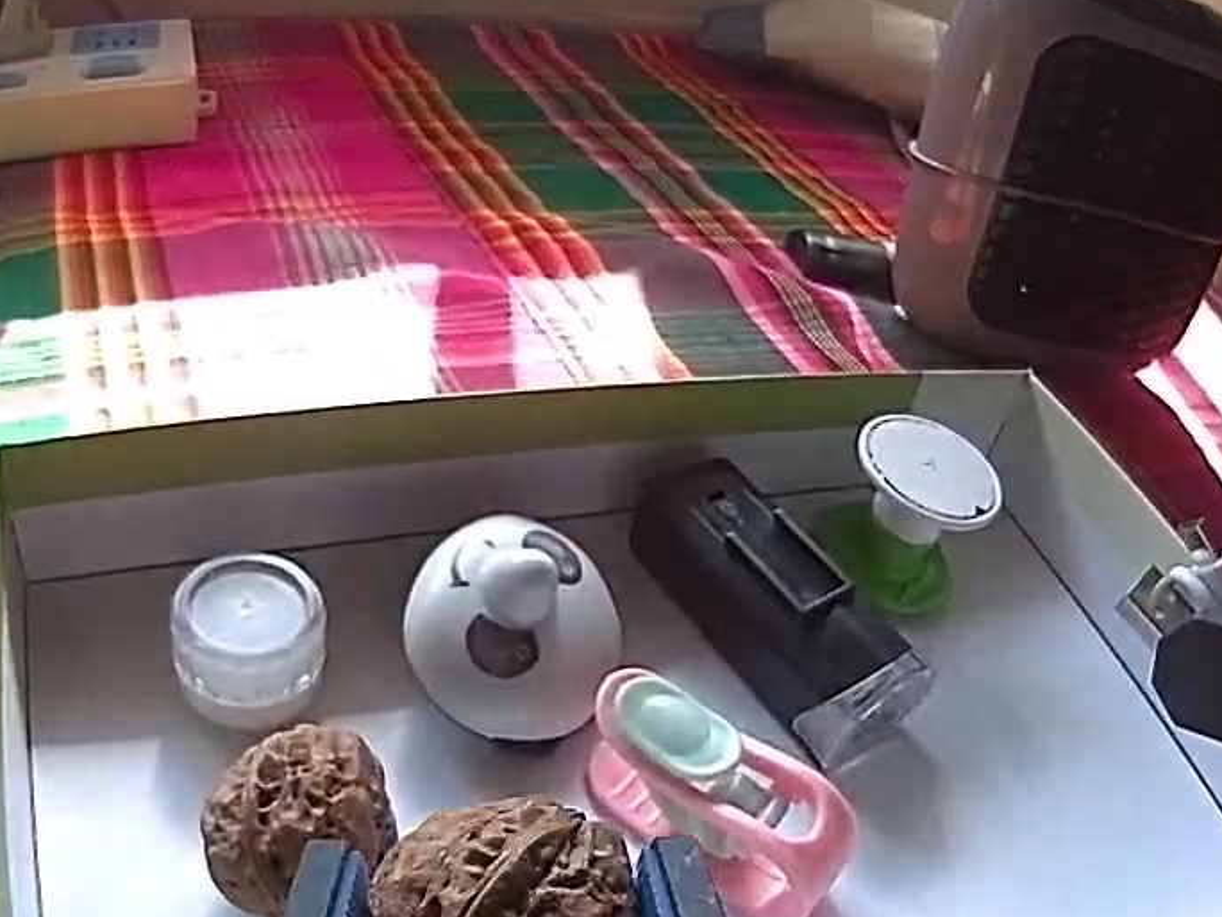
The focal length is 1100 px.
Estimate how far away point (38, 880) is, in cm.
16.4
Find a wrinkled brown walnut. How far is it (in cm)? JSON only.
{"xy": [304, 783], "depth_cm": 15.2}
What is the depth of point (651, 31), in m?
0.51
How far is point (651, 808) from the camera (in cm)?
18.8
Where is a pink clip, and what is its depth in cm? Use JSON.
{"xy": [672, 767], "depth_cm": 17.1}
